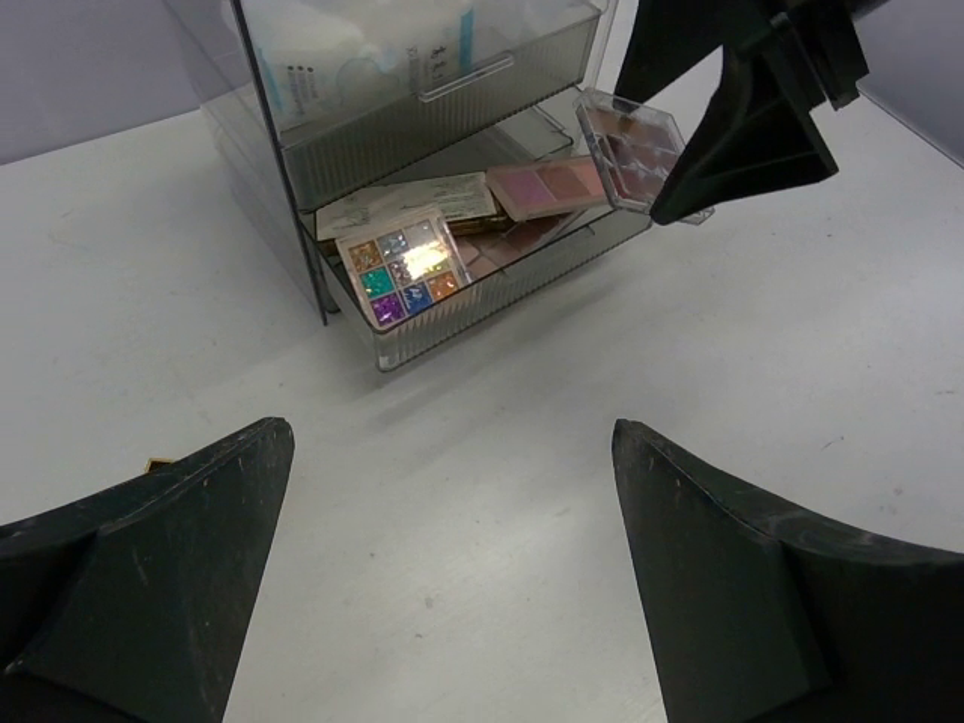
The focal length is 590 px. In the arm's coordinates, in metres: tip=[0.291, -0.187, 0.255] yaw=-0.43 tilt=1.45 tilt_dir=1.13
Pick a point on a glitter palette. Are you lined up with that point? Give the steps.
Glitter palette: at (402, 264)
Going straight down, the gripper lands at: (434, 611)
Offset right in the picture: about -0.029 m
Offset up in the picture: about 0.195 m
Picture right, in the arm's axes = (cos(yaw), sin(yaw)) = (cos(-0.43), sin(-0.43)) = (0.909, -0.417)
Picture up, in the arm's axes = (-sin(yaw), cos(yaw)) = (0.417, 0.909)
Move = offset right * picture right + offset up * picture up = -0.029 * (0.909, -0.417) + 0.195 * (0.417, 0.909) = (0.055, 0.189) m
Target = tip + move = (0.291, -0.187) + (0.055, 0.189) = (0.346, 0.002) m
Distance to move = sqrt(0.055^2 + 0.189^2) = 0.197 m
Lined up (within 0.02 m)? 0.197 >= 0.02, so no
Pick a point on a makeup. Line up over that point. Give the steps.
Makeup: at (544, 189)
Going straight down, the gripper lands at: (434, 611)
Offset right in the picture: about 0.064 m
Offset up in the picture: about 0.258 m
Picture right, in the arm's axes = (cos(yaw), sin(yaw)) = (cos(-0.43), sin(-0.43)) = (0.909, -0.417)
Picture up, in the arm's axes = (-sin(yaw), cos(yaw)) = (0.417, 0.909)
Move = offset right * picture right + offset up * picture up = 0.064 * (0.909, -0.417) + 0.258 * (0.417, 0.909) = (0.166, 0.208) m
Target = tip + move = (0.291, -0.187) + (0.166, 0.208) = (0.457, 0.021) m
Distance to move = sqrt(0.166^2 + 0.208^2) = 0.266 m
Lined up already (within 0.02 m)? 0.266 >= 0.02, so no
